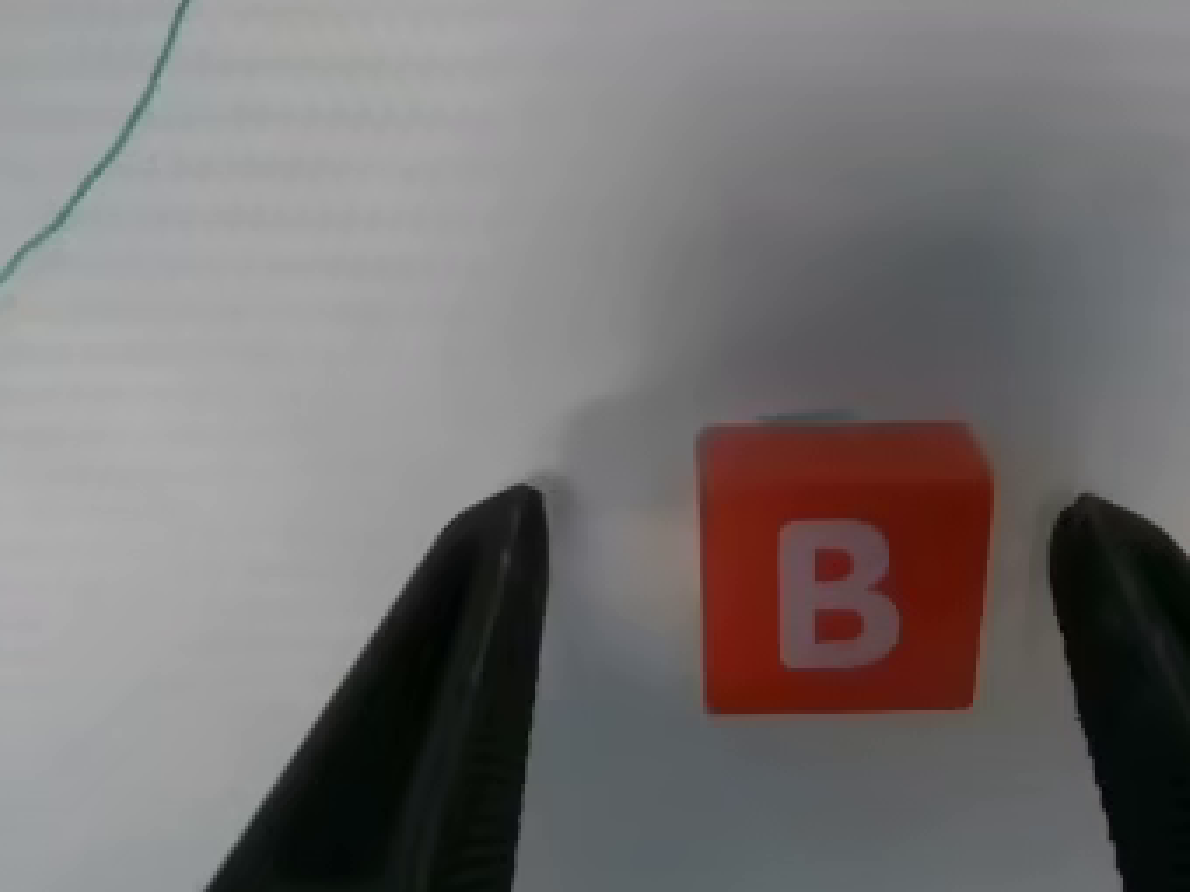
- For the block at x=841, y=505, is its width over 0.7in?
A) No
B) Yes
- B) Yes
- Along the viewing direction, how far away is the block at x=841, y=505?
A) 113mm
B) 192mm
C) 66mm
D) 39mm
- A) 113mm
